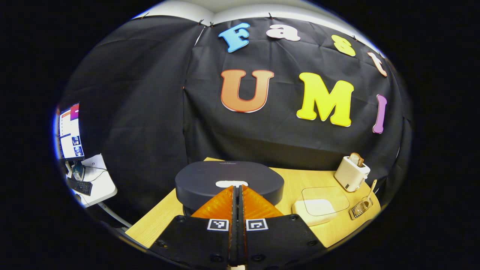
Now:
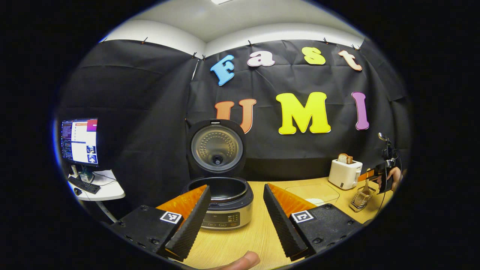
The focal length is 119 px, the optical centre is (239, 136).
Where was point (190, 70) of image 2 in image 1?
[194, 36]
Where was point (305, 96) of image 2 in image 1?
[332, 82]
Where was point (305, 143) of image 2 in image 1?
[322, 132]
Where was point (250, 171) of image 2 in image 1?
[258, 154]
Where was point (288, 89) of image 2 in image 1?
[314, 70]
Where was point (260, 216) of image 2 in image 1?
hidden
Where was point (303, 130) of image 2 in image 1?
[323, 118]
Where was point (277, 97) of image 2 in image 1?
[301, 75]
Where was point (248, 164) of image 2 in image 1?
[256, 146]
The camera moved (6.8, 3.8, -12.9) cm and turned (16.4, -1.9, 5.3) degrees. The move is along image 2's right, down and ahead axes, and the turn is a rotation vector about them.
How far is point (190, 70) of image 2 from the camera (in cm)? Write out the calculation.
In image 1: (194, 36)
Lens distortion: too large to triangulate
Depth by eye ≈ 94.1 cm
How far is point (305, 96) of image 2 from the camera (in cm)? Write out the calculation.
In image 1: (332, 82)
Lens distortion: too large to triangulate
Depth by eye ≈ 60.2 cm
